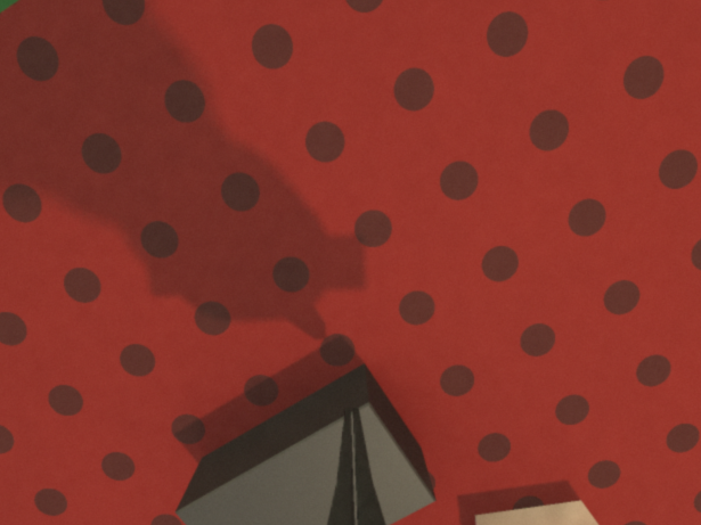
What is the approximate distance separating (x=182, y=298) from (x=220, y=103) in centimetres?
9.1

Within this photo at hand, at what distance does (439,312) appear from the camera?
0.659 feet

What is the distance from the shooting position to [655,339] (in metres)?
0.21

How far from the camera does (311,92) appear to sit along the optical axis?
179 millimetres

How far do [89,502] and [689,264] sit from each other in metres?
0.32

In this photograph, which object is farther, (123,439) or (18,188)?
(123,439)

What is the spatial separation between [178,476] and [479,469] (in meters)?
0.16

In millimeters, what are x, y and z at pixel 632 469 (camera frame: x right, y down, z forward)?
(149, 110, 222)

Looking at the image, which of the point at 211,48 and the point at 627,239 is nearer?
the point at 211,48

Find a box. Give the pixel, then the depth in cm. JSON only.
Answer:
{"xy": [301, 467], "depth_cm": 17.5}

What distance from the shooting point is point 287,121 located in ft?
0.59

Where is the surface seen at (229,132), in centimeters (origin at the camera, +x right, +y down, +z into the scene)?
(-5.3, -5.6, 18.2)

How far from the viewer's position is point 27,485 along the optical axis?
217 mm

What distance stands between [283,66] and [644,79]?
15.4 centimetres

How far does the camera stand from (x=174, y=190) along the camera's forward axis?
0.612 feet

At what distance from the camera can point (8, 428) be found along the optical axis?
0.688ft

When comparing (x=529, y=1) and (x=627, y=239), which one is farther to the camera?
(x=627, y=239)

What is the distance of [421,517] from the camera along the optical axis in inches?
8.89
